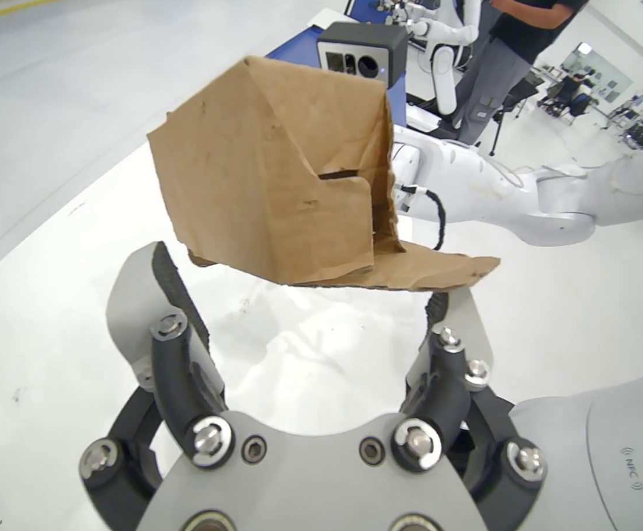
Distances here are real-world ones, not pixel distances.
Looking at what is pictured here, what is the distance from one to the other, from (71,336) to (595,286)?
348.2 cm

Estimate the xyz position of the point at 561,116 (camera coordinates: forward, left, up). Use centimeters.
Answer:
(552.7, -503.2, 309.8)

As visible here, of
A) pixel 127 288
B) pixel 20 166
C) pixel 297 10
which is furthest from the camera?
pixel 297 10

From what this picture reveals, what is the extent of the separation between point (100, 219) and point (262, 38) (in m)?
3.684

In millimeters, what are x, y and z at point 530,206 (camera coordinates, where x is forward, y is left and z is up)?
(393, -299, 84)

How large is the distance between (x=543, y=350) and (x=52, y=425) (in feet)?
7.260

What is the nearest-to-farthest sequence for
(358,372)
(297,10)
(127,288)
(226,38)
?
(127,288), (358,372), (226,38), (297,10)

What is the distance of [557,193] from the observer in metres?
0.390

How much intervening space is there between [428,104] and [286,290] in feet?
8.592

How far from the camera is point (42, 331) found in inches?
11.79

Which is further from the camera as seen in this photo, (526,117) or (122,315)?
(526,117)

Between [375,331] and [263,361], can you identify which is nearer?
[263,361]

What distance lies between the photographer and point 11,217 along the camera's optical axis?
996mm

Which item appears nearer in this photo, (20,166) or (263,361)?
(263,361)

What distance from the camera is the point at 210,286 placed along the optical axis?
40.7 centimetres

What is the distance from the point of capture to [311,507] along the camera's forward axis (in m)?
0.051

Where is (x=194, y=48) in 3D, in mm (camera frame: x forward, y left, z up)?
(2329, 1151, 1969)

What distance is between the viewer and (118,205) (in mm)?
427

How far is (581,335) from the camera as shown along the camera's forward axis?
1944 millimetres

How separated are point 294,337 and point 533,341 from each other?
190.8 cm

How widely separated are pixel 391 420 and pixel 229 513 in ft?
0.123

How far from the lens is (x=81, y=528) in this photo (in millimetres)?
225

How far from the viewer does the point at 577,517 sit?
26.6 cm
